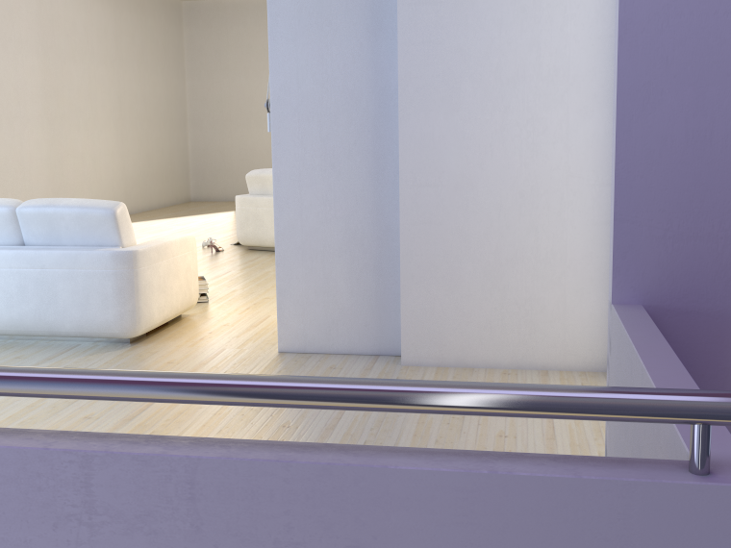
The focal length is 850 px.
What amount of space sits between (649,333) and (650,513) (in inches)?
32.5

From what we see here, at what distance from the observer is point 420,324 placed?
4440mm

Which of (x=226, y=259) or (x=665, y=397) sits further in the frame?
(x=226, y=259)

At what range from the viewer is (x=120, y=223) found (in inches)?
196

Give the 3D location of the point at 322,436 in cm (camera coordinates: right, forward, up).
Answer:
(-17, 347, -66)

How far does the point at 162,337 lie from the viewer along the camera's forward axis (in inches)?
205

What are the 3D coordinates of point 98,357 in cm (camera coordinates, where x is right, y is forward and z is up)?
(-149, 478, -46)

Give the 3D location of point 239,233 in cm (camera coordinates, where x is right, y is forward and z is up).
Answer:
(-133, 898, 43)

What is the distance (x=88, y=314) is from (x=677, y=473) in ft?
14.3

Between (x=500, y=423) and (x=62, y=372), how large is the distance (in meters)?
2.60

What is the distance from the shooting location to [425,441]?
11.1 ft

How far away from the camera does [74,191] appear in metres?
11.6

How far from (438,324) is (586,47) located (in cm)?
155

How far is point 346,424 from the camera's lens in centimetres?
361

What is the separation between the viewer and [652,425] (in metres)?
1.50

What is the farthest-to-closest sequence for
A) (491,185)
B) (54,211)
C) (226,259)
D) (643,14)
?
(226,259) → (54,211) → (491,185) → (643,14)

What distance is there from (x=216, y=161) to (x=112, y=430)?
40.5 feet

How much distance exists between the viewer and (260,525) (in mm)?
1200

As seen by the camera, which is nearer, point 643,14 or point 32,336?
point 643,14

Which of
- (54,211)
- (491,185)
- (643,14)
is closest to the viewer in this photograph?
(643,14)

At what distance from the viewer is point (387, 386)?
1.16m

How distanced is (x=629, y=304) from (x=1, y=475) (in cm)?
152

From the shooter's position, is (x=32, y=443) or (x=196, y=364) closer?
(x=32, y=443)
